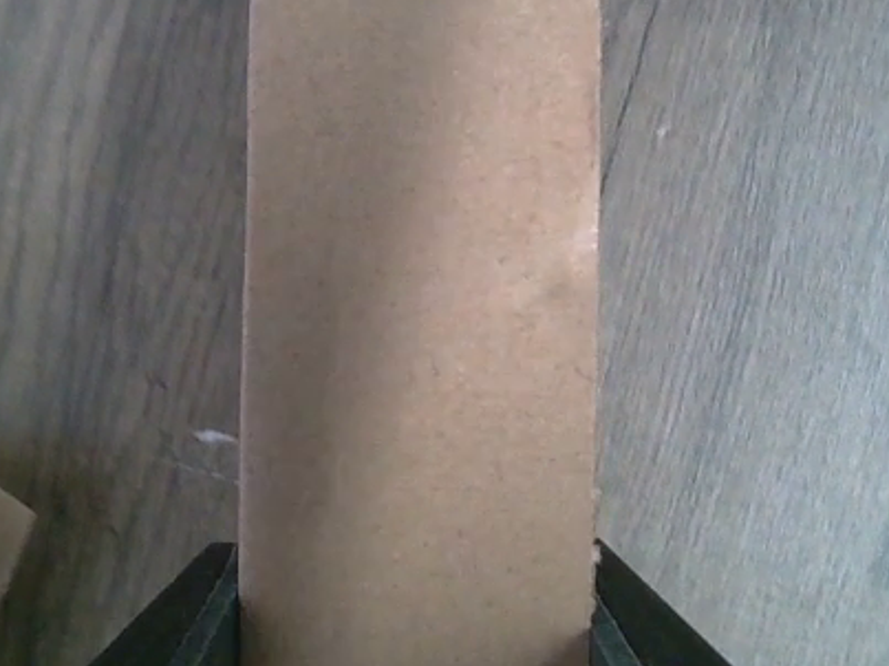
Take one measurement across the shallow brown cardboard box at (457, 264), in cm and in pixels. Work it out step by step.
Physical size ≈ 3.1 cm
Endpoints: (247, 261), (594, 267)
Size in the image = √((594 − 247)² + (267 − 261)²) = 347 px
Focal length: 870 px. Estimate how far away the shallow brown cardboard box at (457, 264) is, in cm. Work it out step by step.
Distance = focal length × physical size ÷ size in the image = 870 × 3.1 ÷ 347 = 7.8 cm
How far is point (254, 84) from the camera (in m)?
0.082
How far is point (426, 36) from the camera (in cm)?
7.9
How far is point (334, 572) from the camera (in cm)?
7.7
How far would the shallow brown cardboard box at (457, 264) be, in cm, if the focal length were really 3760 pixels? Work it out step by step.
Distance = focal length × physical size ÷ size in the image = 3760 × 3.1 ÷ 347 = 33.6 cm
